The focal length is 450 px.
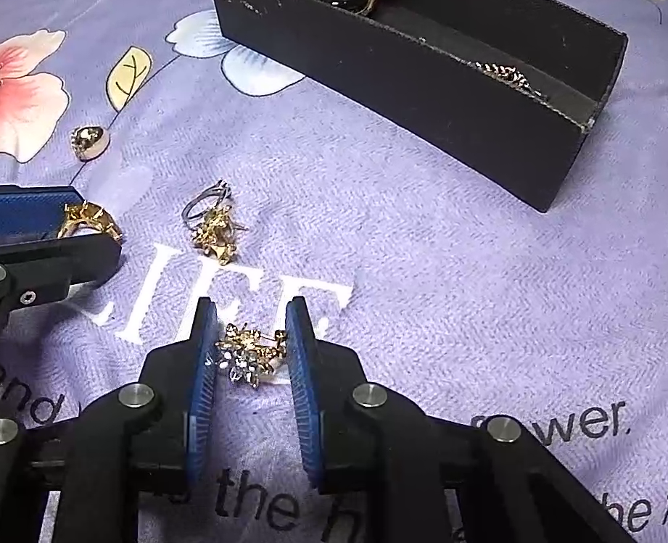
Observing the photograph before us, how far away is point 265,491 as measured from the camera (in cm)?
10.2

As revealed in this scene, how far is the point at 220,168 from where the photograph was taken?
167mm

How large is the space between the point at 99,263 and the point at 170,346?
5.7 cm

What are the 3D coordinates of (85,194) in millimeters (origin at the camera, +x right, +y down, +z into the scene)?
(-100, -29, 160)

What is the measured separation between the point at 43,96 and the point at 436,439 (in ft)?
0.789

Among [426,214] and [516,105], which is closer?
[516,105]

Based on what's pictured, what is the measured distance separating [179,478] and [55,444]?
0.077 ft

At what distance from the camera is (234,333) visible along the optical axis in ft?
0.437

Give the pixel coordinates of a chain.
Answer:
(510, 75)

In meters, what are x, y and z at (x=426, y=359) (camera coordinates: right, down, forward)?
(0.028, 0.027, 0.130)

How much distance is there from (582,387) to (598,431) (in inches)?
0.62

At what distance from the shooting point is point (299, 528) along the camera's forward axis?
0.316ft

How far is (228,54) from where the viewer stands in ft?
0.686

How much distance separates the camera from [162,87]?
0.193 m

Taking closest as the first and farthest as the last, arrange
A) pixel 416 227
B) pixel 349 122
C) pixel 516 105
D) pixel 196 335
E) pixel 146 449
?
pixel 146 449 → pixel 196 335 → pixel 516 105 → pixel 416 227 → pixel 349 122

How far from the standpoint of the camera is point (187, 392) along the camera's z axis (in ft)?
0.273

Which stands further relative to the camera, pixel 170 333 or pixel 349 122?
pixel 349 122

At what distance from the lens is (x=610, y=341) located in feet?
0.420
